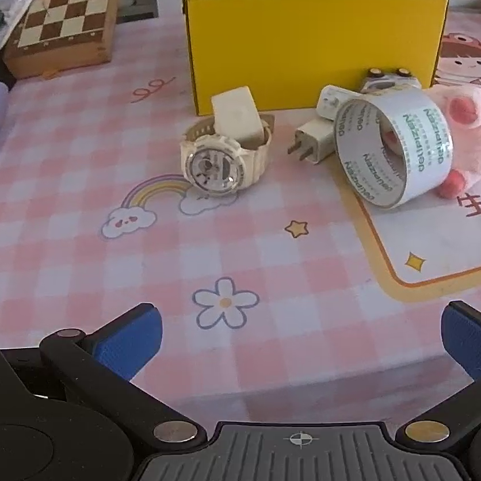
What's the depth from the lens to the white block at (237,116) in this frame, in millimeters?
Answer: 311mm
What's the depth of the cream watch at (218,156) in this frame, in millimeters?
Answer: 300mm
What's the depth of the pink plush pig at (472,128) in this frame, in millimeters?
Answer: 298mm
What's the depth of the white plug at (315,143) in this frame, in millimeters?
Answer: 341mm
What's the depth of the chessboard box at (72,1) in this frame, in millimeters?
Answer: 476mm
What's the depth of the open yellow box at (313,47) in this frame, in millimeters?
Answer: 371mm
